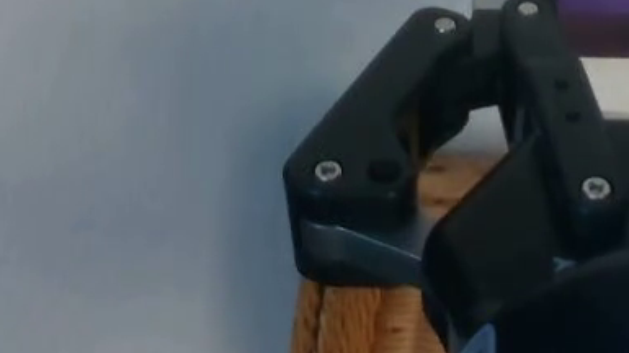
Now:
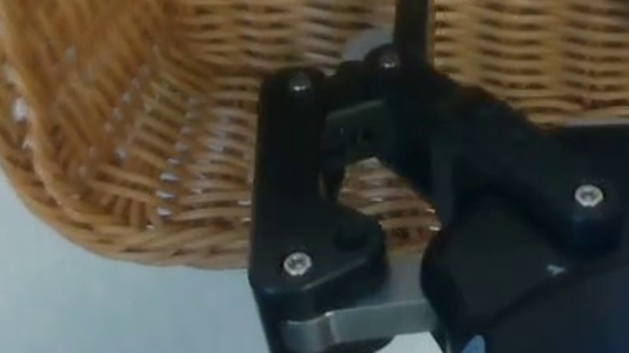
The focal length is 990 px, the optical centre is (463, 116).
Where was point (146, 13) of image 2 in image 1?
out of view
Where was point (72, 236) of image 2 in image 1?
out of view
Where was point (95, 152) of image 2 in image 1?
out of view
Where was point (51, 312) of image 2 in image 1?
out of view
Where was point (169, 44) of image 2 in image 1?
out of view
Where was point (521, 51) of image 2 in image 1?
out of view
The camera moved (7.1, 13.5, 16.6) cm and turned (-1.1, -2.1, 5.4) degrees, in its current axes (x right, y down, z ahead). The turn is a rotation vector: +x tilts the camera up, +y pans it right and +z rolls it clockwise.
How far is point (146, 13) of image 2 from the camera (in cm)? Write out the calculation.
Match in image 1: out of view, so can't triangulate
Depth ≈ 27.8 cm
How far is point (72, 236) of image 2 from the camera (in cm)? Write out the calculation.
Match in image 1: out of view, so can't triangulate
Depth ≈ 26.2 cm
